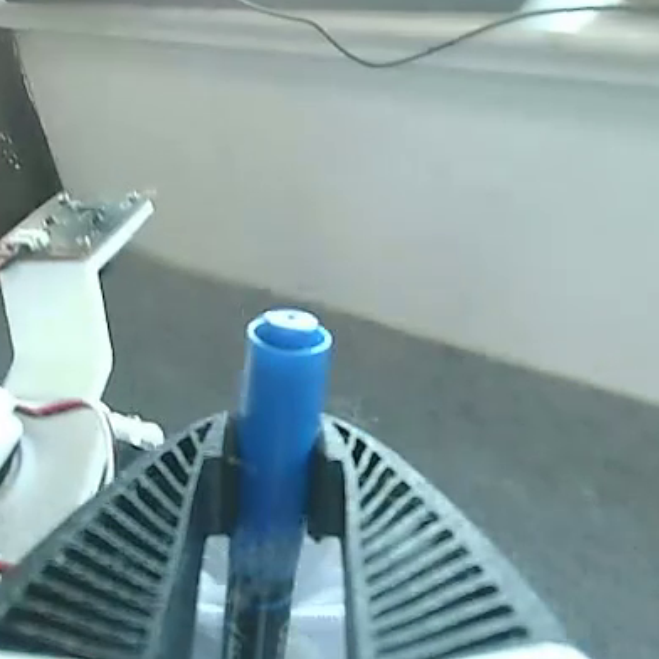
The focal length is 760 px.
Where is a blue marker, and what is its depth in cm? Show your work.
Pixel: (288, 343)
Edges: (238, 497), (307, 507)
Size in the image = √((307 - 238)² + (507 - 497)²) = 70 px
Physical size ≈ 1.1 cm
Depth = focal length · physical size / size in the image = 760 · 1.1 / 70 = 11.9 cm
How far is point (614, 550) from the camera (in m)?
0.461
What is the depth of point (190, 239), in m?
0.753
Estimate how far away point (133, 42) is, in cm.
62.2
